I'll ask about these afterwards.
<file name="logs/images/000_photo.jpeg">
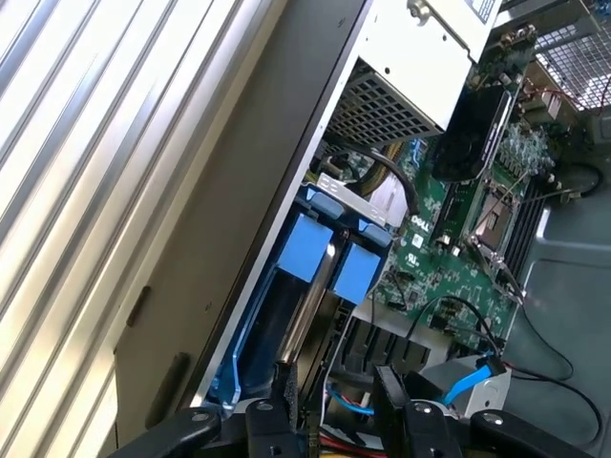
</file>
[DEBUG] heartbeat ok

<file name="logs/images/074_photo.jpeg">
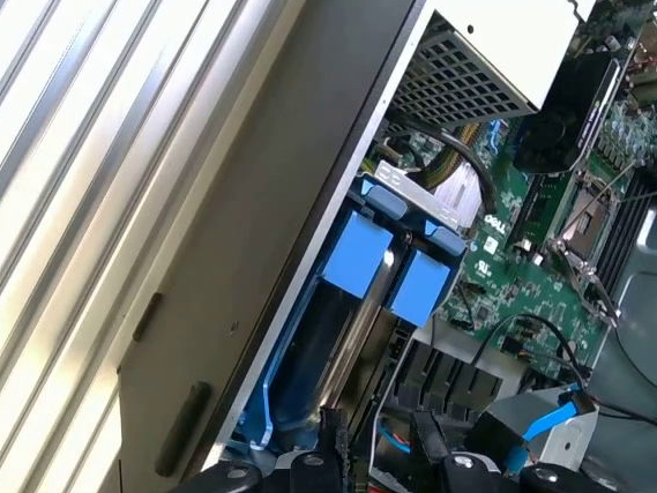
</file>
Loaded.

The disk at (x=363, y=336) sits 17.5 centimeters from the camera.
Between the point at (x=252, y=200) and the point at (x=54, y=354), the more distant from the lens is the point at (x=54, y=354).
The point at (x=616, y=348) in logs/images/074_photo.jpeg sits 44.0 centimeters from the camera.
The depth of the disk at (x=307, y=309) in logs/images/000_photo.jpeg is 18.0 centimeters.
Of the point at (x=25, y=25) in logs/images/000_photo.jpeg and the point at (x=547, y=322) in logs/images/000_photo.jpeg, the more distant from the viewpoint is the point at (x=547, y=322) in logs/images/000_photo.jpeg.
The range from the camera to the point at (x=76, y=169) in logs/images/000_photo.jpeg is 26.4 centimeters.
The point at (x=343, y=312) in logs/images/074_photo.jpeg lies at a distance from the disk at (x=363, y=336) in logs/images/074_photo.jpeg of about 1.3 centimeters.
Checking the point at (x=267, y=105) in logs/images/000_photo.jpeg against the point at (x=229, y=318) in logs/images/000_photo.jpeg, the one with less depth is the point at (x=229, y=318) in logs/images/000_photo.jpeg.
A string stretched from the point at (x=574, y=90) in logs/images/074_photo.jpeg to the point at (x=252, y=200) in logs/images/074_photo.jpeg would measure 26.7 centimeters.
